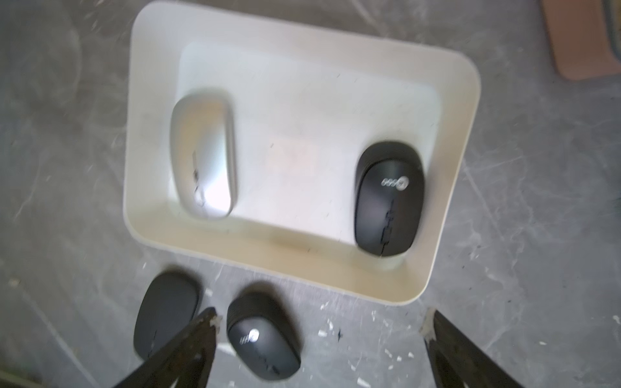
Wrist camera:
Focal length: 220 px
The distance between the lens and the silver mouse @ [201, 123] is 8.0 inches.
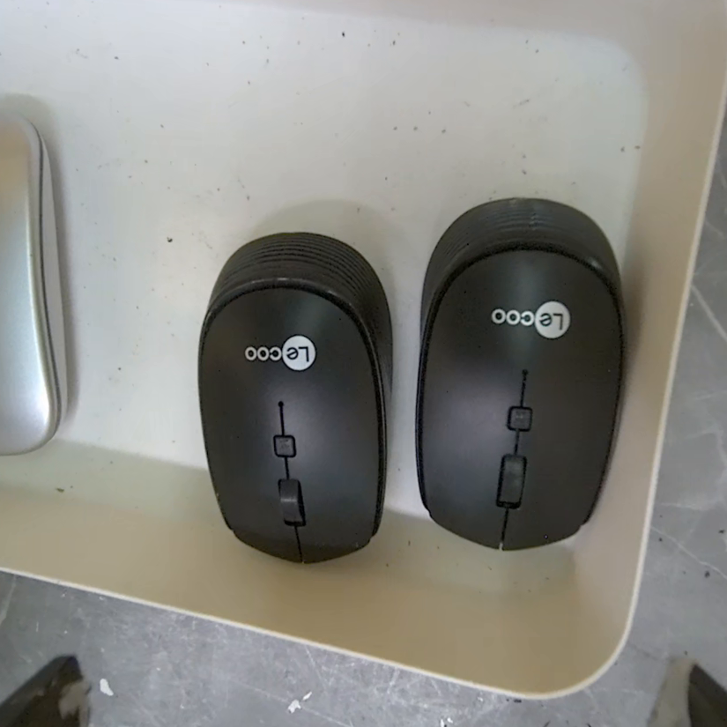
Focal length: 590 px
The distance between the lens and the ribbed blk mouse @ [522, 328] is 6.5 inches.
